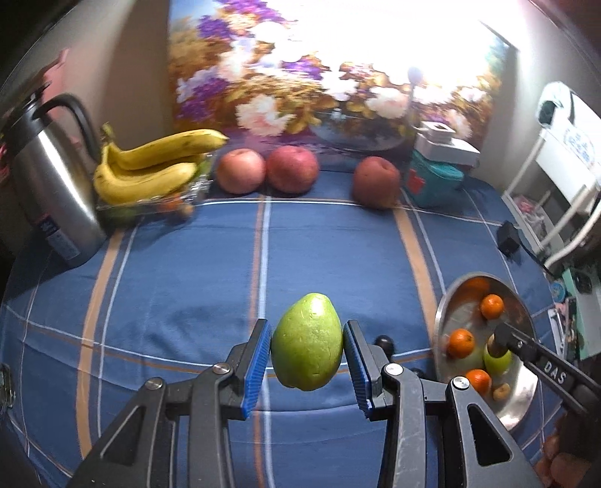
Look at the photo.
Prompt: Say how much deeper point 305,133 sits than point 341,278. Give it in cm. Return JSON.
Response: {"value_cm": 6.1}

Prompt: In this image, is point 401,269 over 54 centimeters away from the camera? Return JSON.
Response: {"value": false}

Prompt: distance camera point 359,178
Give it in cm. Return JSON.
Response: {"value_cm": 31.6}

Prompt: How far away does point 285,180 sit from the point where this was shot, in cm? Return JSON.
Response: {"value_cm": 31.5}

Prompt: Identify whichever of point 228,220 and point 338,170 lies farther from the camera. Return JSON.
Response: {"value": "point 338,170"}

